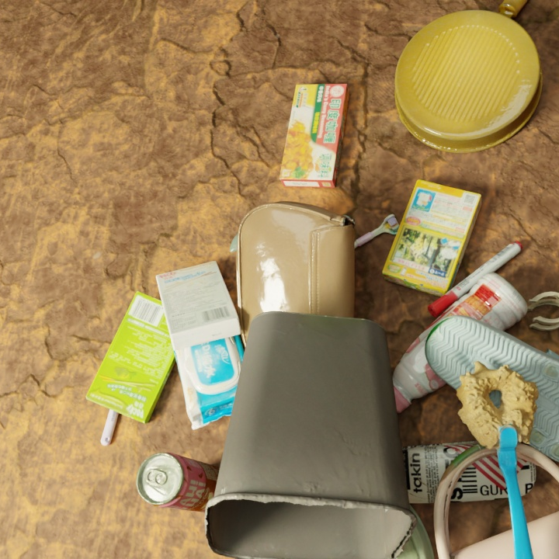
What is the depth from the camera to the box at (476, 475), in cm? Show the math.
Opposite edges: (407, 476), (536, 468)
Physical span parallel to the image plane ≈ 14.6 cm
Span in the image = √((536 - 407)² + (476 - 468)²) = 129 px
Focal length ≈ 710 px
Distance from the camera = focal length · physical span / span in the image = 710 · 14.6 / 129 = 80.4 cm
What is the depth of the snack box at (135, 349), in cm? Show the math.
Opposite edges: (159, 300), (111, 410)
Physical span parallel to the image plane ≈ 16.0 cm
Span in the image = √((159 - 111)² + (410 - 300)²) = 120 px
Distance from the camera = focal length · physical span / span in the image = 710 · 16.0 / 120 = 94.7 cm
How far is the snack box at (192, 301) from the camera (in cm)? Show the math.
Opposite edges: (189, 266), (208, 342)
Physical span parallel to the image plane ≈ 10.0 cm
Span in the image = √((208 - 189)² + (342 - 266)²) = 78 px
Distance from the camera = focal length · physical span / span in the image = 710 · 10.0 / 78 = 91.0 cm
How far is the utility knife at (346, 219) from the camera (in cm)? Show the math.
Opposite edges: (228, 250), (361, 245)
Physical span parallel to the image plane ≈ 18.2 cm
Span in the image = √((361 - 228)² + (250 - 245)²) = 133 px
Distance from the camera = focal length · physical span / span in the image = 710 · 18.2 / 133 = 97.2 cm
